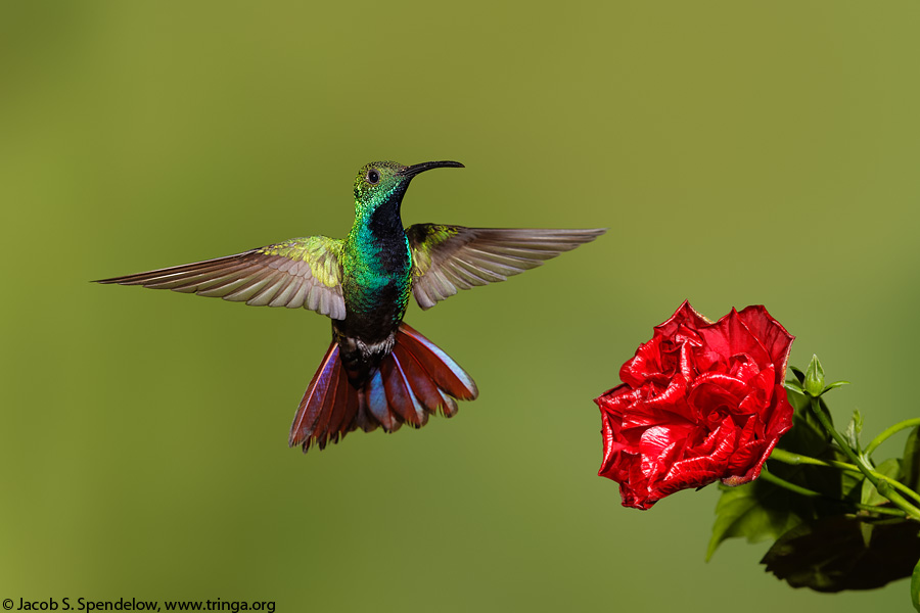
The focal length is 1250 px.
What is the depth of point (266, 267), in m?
0.39
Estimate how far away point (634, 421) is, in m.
0.32
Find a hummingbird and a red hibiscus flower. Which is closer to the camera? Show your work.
Hummingbird: pixel (374, 303), depth ≈ 38.9 cm
Red hibiscus flower: pixel (697, 406), depth ≈ 31.5 cm
Comparison: 31.5 < 38.9
Closer: red hibiscus flower
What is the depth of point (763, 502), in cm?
37.8
